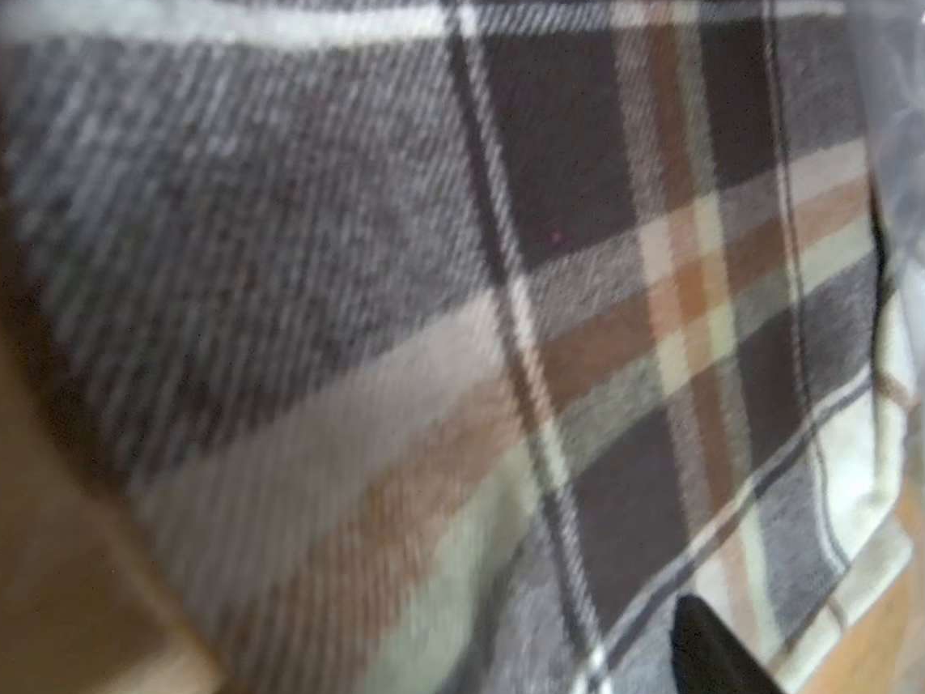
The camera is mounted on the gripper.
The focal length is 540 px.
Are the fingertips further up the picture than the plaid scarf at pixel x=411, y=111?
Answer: No.
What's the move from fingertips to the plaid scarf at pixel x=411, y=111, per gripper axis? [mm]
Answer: Left: 10 millimetres, up: 75 millimetres and forward: 31 millimetres.
